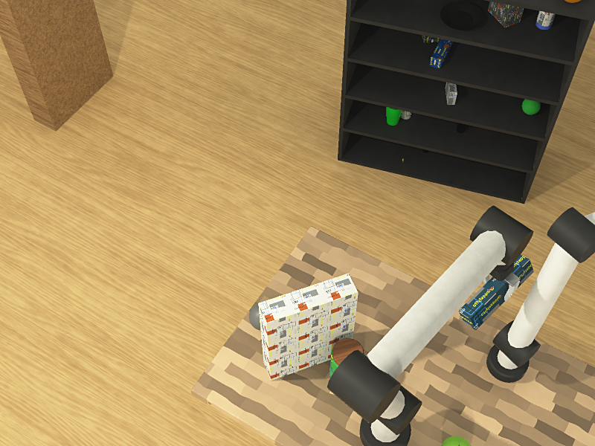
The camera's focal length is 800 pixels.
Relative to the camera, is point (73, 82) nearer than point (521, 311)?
No.
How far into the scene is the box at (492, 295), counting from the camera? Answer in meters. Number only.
1.81
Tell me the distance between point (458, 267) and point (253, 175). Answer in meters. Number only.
1.91
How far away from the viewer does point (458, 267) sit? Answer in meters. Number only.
1.51
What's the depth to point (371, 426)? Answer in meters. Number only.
1.75
